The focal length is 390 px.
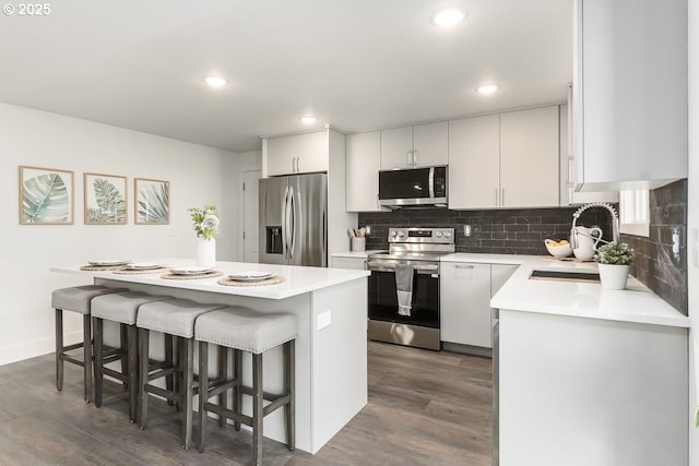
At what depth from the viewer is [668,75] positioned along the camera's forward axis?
51.8 inches

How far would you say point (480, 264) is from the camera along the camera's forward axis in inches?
134

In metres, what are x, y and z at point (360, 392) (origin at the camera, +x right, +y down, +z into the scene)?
(0.07, 1.02, 2.48)

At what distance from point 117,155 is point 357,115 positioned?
2.57 meters

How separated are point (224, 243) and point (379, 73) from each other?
349 cm

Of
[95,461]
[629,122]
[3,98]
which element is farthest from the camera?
[3,98]

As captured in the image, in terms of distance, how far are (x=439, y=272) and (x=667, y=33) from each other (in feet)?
8.24

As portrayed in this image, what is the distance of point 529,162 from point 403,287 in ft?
5.30

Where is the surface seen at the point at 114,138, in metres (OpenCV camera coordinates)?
(-2.46, -0.99, 4.05)

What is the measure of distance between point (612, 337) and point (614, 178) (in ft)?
1.87

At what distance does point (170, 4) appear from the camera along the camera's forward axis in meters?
1.83

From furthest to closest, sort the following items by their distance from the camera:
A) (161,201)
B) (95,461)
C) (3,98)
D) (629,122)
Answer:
(161,201) → (3,98) → (95,461) → (629,122)

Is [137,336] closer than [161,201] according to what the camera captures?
Yes

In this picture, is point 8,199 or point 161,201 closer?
point 8,199

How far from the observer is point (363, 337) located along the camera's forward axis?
252cm

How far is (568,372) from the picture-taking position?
1442mm

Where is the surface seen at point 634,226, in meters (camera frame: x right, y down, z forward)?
(1.56, -0.04, 2.13)

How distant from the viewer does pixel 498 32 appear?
2.10m

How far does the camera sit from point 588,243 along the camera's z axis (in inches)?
122

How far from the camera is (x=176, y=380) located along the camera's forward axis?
258 centimetres

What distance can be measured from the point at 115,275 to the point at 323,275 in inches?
50.6

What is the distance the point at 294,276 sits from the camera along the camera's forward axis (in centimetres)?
224

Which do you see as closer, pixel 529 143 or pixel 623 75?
pixel 623 75
